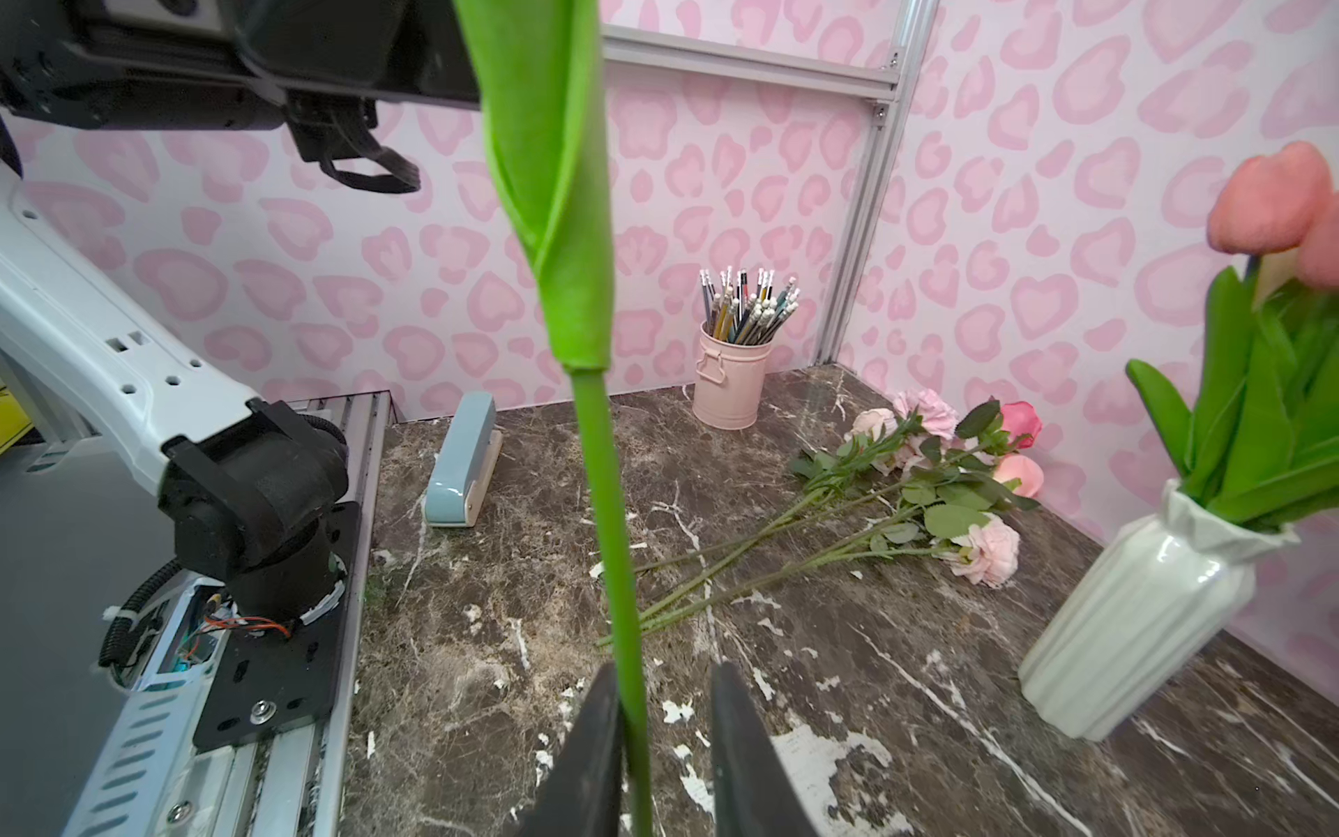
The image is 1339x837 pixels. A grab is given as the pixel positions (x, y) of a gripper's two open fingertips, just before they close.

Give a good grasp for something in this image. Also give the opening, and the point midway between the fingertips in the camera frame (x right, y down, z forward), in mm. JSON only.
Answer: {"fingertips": [[432, 446], [506, 467]], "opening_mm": 89, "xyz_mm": [-203, 35, 485]}

